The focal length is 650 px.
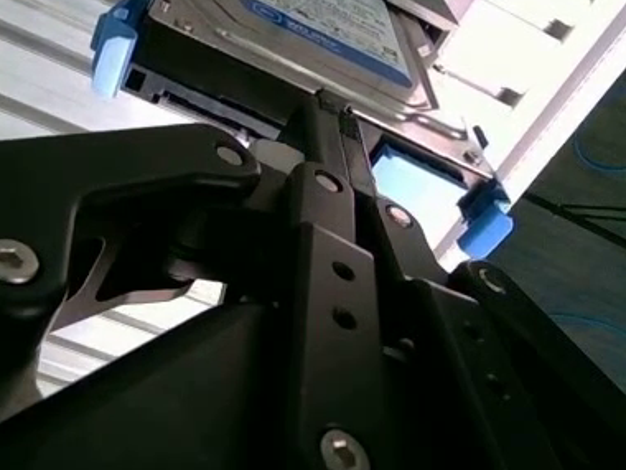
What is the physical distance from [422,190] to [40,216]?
116 millimetres

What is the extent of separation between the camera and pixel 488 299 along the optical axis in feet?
0.376

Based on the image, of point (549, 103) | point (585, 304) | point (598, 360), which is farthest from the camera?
point (598, 360)

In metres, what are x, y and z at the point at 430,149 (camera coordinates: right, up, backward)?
(0.031, 0.023, -0.174)

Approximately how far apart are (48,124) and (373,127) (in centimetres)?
23.2

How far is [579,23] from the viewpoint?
1.026 feet

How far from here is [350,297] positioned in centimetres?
9.0

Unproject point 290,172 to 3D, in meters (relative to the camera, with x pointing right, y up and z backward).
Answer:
(-0.004, 0.012, -0.124)

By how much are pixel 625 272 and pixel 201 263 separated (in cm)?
153.4

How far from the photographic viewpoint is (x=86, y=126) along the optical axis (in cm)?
33.8

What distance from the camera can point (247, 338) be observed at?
85mm

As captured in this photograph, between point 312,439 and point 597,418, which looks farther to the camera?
point 597,418

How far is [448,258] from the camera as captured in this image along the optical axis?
15.46 inches

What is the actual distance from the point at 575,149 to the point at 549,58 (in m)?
1.042

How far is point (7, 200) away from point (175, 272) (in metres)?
0.039

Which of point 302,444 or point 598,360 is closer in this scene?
point 302,444

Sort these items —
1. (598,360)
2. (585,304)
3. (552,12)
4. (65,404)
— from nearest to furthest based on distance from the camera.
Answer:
(65,404)
(552,12)
(585,304)
(598,360)

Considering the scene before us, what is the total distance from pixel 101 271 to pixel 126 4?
83mm

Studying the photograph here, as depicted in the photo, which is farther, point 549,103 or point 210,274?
point 549,103

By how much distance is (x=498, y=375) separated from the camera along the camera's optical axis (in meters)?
0.089

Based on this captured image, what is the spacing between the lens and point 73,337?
0.431 meters

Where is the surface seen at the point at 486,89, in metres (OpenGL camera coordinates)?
(0.088, 0.074, -0.333)

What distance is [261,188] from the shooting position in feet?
0.385
